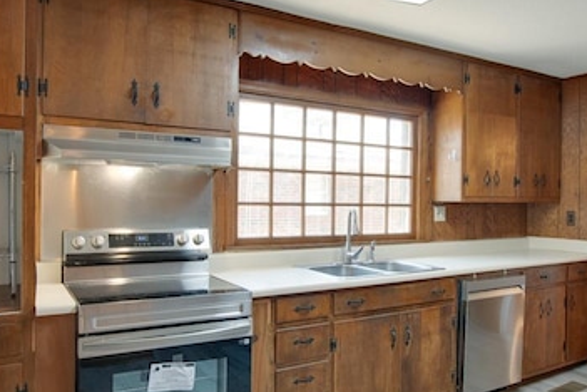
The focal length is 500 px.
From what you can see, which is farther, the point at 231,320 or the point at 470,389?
the point at 470,389

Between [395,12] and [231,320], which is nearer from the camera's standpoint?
[231,320]

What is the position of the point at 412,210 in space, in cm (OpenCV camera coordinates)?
(94, 12, 397)

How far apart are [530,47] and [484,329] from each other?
1971 mm

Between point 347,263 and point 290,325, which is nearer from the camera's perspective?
point 290,325

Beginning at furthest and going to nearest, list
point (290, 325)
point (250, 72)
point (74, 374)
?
1. point (250, 72)
2. point (290, 325)
3. point (74, 374)

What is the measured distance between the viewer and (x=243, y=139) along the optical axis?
10.4 feet

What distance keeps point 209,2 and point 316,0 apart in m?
0.58

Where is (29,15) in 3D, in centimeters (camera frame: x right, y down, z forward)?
(-106, -72, 203)

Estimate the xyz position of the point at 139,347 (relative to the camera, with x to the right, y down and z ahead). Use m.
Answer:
(-0.65, 0.64, 2.10)

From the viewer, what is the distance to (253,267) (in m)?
3.08

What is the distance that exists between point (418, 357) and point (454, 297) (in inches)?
18.1

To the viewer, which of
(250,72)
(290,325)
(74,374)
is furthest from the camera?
(250,72)

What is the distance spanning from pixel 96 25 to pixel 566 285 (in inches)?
148

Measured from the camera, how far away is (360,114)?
3.67m

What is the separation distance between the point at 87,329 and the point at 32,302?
0.24 m

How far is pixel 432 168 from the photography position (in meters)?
3.98

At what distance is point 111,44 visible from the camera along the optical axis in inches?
95.5

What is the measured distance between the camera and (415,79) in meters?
3.48

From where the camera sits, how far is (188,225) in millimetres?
2777

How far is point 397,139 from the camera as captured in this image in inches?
154

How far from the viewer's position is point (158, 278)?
104 inches

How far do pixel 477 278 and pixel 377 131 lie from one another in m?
1.28
